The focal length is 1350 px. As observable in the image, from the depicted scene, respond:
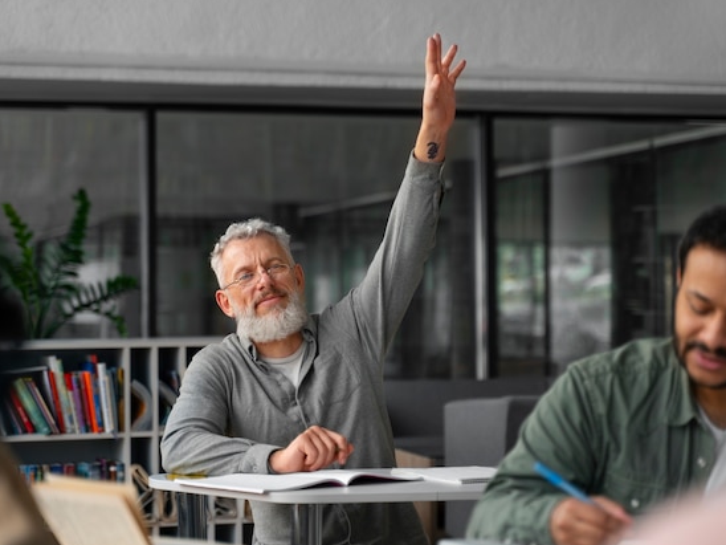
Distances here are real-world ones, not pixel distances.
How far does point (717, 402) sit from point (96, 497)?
1.00 meters

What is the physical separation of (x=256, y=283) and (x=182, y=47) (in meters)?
3.20

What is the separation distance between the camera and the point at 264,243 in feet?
12.5

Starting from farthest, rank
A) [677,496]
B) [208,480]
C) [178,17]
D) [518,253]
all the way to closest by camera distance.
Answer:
[518,253], [178,17], [208,480], [677,496]

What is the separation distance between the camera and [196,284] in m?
7.40

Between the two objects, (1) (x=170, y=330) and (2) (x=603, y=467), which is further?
(1) (x=170, y=330)

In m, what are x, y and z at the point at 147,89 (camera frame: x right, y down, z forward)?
(-1.11, -0.94, 6.94)

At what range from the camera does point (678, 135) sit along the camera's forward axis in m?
8.14

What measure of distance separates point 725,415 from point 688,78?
5.62m

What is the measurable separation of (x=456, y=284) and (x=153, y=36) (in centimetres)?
233

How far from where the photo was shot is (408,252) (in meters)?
3.86

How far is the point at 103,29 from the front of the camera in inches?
260

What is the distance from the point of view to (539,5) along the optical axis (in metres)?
7.22

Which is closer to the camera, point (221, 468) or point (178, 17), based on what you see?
point (221, 468)

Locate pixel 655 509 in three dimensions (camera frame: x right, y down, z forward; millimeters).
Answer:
(440, 357, 2039)

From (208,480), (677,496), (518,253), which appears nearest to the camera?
(677,496)

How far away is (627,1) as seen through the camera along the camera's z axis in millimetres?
7355

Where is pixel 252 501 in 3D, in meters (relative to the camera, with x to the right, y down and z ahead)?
(-0.28, 0.58, 3.42)

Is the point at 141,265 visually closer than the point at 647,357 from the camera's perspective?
No

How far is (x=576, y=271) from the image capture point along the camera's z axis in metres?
8.08

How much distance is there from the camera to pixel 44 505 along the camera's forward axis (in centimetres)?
233

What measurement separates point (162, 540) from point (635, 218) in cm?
602

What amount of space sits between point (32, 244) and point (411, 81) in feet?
7.08
